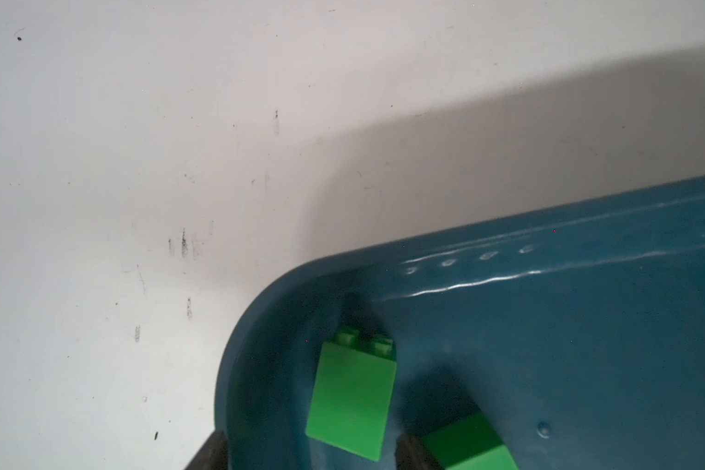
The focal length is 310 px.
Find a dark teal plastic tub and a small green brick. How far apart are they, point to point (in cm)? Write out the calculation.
Dark teal plastic tub: at (571, 319), depth ≈ 13.8 cm
Small green brick: at (356, 365), depth ≈ 12.9 cm
Offset in the image plane ≈ 9.8 cm
Depth offset = 13.8 − 12.9 = 0.9 cm
Total distance = √(offset in the image plane² + depth offset²) = √(9.8² + 0.9²) = 9.8 cm
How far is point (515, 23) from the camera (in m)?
0.15
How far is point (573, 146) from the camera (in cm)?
14.0
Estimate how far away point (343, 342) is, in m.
0.13
